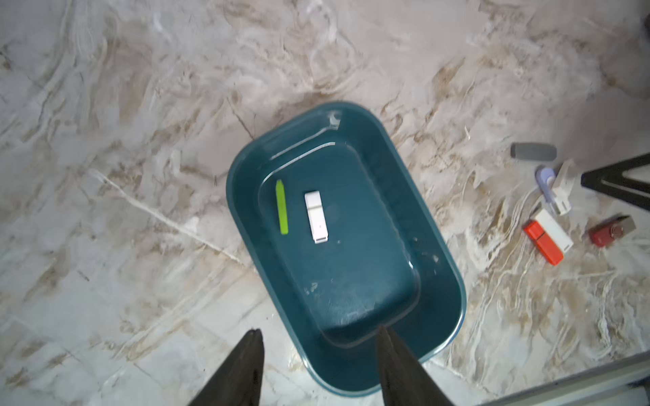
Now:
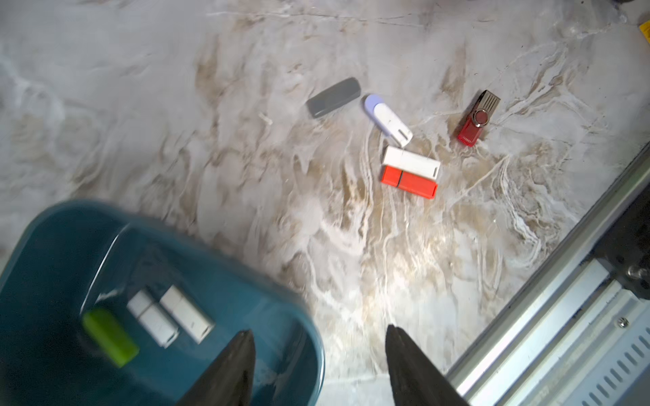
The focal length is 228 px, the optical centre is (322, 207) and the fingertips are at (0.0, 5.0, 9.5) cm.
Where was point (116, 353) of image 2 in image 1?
[283, 223]
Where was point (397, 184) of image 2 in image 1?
[536, 238]
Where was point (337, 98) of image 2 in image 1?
[534, 153]
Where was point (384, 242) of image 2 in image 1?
[502, 273]
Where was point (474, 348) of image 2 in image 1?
[525, 394]
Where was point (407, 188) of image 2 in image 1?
[541, 246]
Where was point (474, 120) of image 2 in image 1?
[612, 231]
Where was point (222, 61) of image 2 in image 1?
[459, 76]
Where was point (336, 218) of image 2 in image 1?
[478, 234]
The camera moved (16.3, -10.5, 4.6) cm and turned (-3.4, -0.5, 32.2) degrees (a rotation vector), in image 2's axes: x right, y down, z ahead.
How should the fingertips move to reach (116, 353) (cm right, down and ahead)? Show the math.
In image 1: (283, 223)
Lens distortion: small
Corrected for the turn = (283, 223) rotated by (3.4, 0.5, -32.2) degrees = (296, 228)
Parallax in x = 296 - 116 = 180 px
Pixels from centre = 296 - 322 = -26 px
Depth = (focal length * move right - pixels from centre * move ahead) / parallax = (228 * 16.3 - (-26) * 4.6) / 180 = (3716.4 - (-119.6)) / 180 = 3836 / 180 = 21.3 cm
Right of the camera: about -19.3 cm
Down from the camera: about 12.8 cm
From the fingertips = (right, down, depth) - fingertips = (-19.3, 12.8, 21.3) - (0.0, 5.0, 9.5) = (-19.3, 7.8, 11.8) cm
Is that point where the fingertips would close? no
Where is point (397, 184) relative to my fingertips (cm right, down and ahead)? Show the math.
In image 1: (536, 238)
Lens distortion: small
Corrected for the turn = (536, 238) rotated by (3.4, 0.5, -32.2) degrees = (521, 104)
Parallax in x = 521 - 397 = 124 px
Pixels from centre = 521 - 322 = 199 px
Depth = (focal length * move right - pixels from centre * move ahead) / parallax = (228 * 16.3 - 199 * 4.6) / 124 = (3716.4 - 915.4) / 124 = 2801 / 124 = 22.6 cm
Right of the camera = (x - centre x) * depth / focal length = (397 - 322) * 22.6 / 228 = 7.4 cm
Down from the camera = (y - centre y) * depth / focal length = (184 - 207) * 22.6 / 228 = -2.3 cm
From the fingertips = (right, down, depth) - fingertips = (7.4, -2.3, 22.6) - (0.0, 5.0, 9.5) = (7.4, -7.3, 13.1) cm
Is that point where the fingertips would close? no
